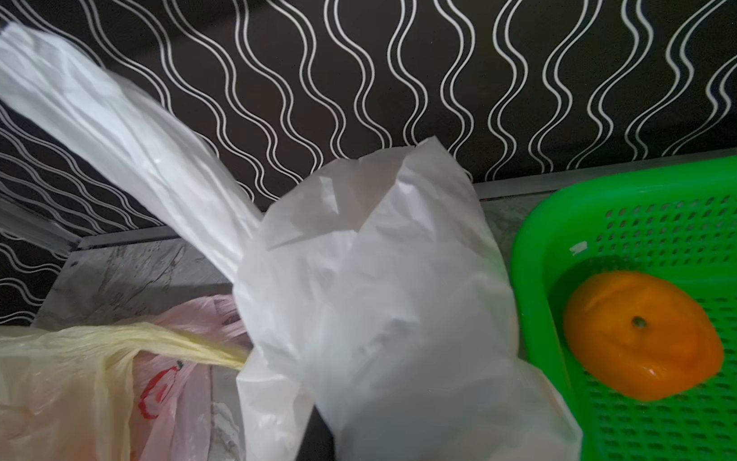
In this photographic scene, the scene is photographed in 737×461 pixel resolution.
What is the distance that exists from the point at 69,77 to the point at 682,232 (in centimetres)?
35.1

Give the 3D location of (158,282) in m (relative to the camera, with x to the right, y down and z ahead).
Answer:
(-0.296, 0.068, 0.407)

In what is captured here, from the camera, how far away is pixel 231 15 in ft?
0.77

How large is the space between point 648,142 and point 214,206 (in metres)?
0.42

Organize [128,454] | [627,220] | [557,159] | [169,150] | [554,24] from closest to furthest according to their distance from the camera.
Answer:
[169,150]
[627,220]
[554,24]
[128,454]
[557,159]

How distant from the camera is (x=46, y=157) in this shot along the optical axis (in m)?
0.37

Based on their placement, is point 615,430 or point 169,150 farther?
point 615,430

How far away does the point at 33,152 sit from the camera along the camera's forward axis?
366mm

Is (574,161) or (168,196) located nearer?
(168,196)

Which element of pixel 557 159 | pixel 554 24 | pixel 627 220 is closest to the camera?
pixel 627 220

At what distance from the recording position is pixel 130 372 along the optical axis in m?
0.30

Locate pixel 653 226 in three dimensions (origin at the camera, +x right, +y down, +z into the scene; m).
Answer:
(0.196, -0.003, 0.223)

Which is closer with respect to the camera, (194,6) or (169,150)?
(169,150)

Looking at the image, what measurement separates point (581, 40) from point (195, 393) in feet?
1.54

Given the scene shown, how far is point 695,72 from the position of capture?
27.3 cm

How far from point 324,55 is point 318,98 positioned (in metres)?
0.04

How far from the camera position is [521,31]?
246 mm

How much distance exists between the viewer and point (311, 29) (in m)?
0.24

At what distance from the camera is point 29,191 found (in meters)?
0.43

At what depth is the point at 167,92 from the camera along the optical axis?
0.29 metres

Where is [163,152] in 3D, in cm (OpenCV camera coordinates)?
(-7.1, -2.5, 9.9)

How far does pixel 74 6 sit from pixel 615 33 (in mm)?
440

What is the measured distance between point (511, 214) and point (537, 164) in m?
0.08
